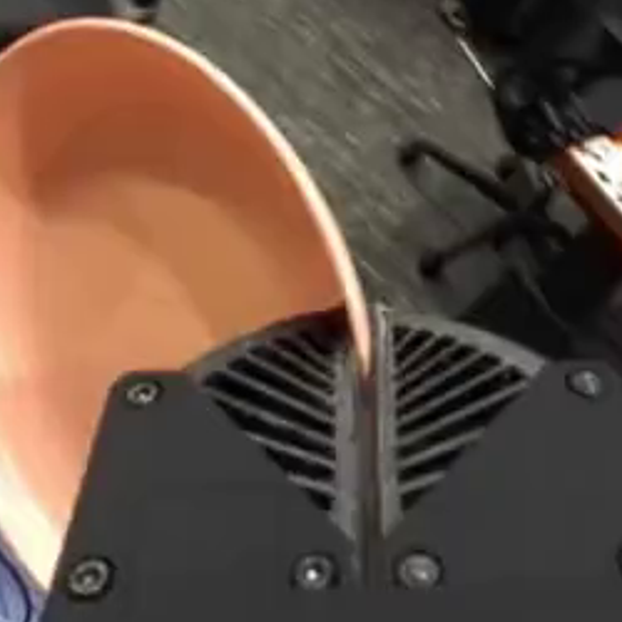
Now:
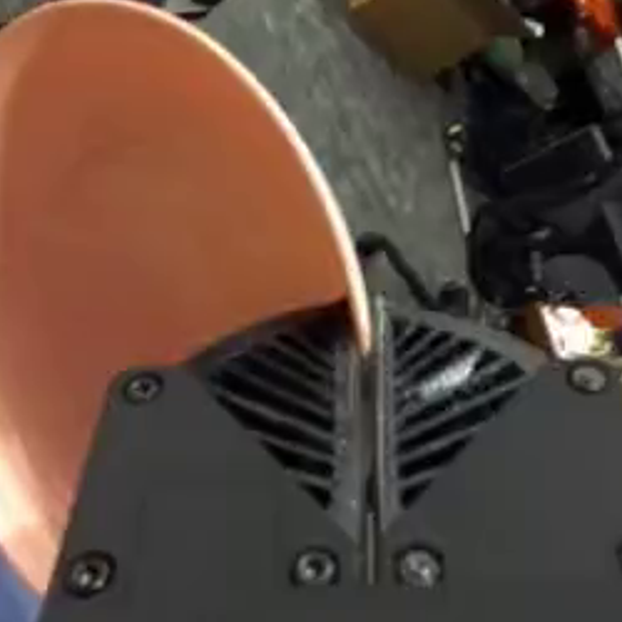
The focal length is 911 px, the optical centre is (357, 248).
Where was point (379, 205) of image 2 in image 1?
[405, 110]
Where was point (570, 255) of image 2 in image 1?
[598, 79]
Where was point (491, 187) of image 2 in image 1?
[503, 46]
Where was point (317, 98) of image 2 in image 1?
[305, 37]
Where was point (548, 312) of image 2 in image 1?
[581, 153]
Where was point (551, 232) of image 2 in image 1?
[573, 67]
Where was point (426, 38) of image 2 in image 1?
out of view
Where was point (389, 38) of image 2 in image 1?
out of view
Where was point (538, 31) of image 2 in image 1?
out of view
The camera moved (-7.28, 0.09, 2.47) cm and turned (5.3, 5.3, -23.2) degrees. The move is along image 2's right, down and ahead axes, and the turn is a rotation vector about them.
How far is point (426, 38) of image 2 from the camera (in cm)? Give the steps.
Same point in image 1: out of view, so can't triangulate
Depth by eye ≈ 331.5 cm
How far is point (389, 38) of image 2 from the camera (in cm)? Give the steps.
Same point in image 1: out of view, so can't triangulate
Depth by eye ≈ 329.1 cm
